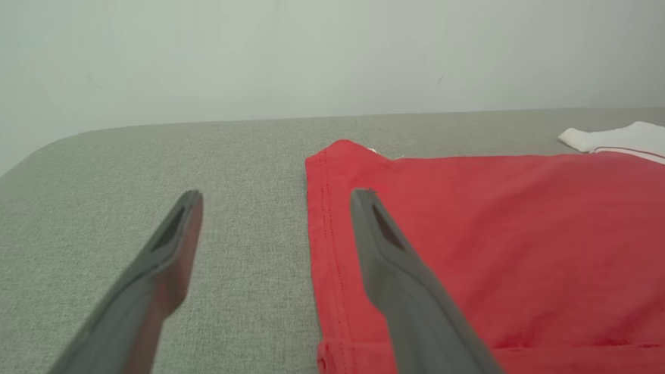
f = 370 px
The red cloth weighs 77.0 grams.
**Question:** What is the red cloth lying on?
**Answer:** The red cloth is lying on a grey, fabric-like surface.

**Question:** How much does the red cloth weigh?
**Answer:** The red cloth weighs 77.0 grams.

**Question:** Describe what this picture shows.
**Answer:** Two dark gripper fingers reach over a grey surface with a red cloth spread on it, a piece of white cloth at the right, and a pale wall behind.

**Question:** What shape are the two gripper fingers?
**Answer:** Long and narrow, with rounded tips

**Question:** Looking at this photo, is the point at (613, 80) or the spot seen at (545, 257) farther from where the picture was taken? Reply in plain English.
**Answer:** The more distant is the point at (613, 80).

